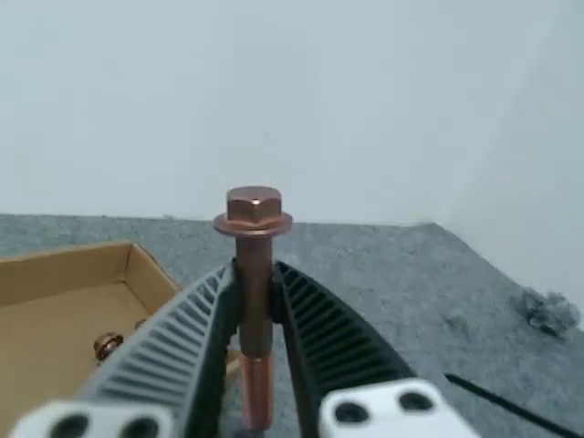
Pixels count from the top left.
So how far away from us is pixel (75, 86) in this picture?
around 39 centimeters

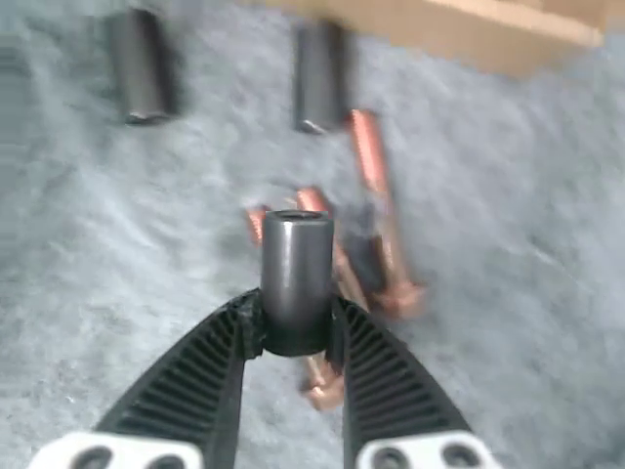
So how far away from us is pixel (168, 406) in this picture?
around 9 centimeters

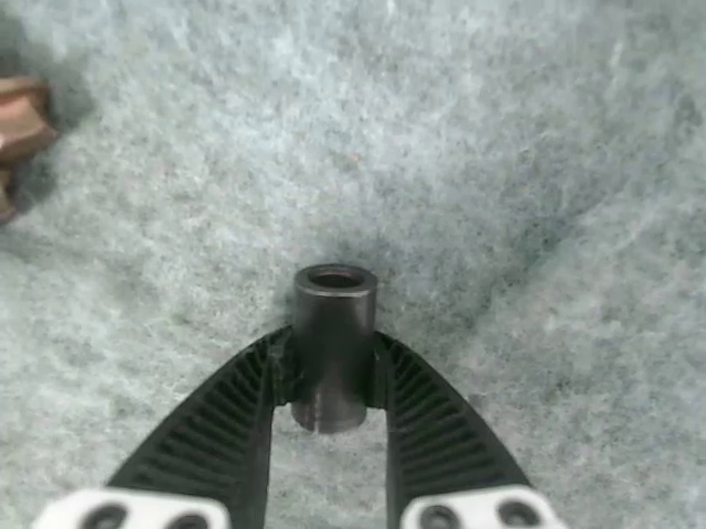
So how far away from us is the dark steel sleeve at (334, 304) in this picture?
around 10 centimeters

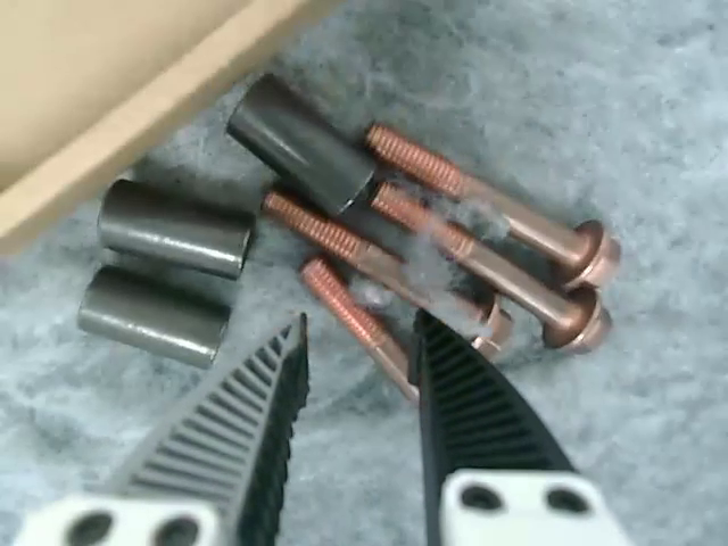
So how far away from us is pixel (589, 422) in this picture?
around 17 centimeters

